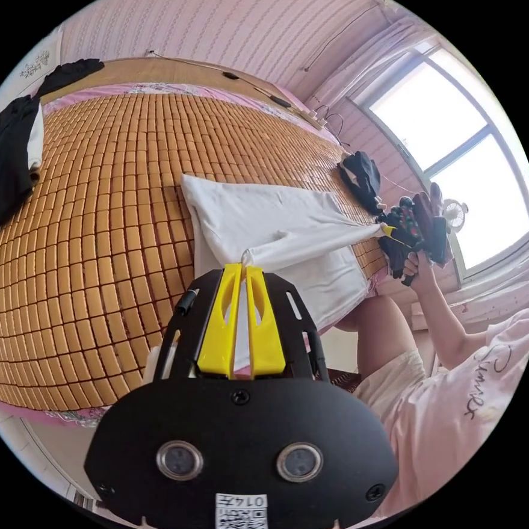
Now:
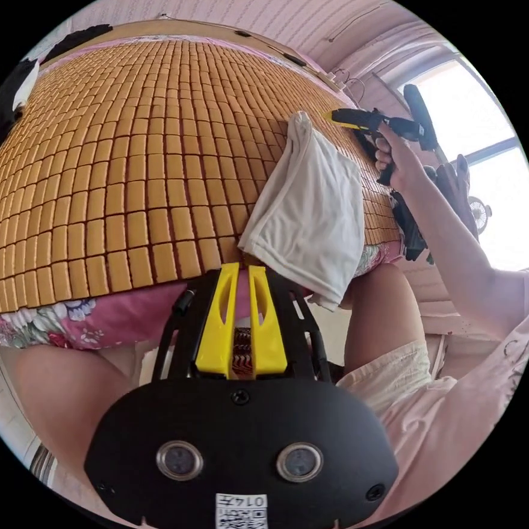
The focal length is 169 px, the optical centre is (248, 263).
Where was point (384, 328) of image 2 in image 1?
[383, 342]
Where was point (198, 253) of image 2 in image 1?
hidden
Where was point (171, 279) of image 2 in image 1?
hidden
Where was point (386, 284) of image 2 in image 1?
[380, 308]
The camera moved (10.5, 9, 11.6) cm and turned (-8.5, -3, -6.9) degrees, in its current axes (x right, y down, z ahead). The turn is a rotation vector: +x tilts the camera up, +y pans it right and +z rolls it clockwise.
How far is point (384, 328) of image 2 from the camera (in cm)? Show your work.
Same point in image 1: (383, 342)
Lens distortion: too large to triangulate
Depth ≈ 28.8 cm
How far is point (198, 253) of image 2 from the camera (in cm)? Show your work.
Same point in image 1: hidden, so can't triangulate
Depth ≈ 18.4 cm
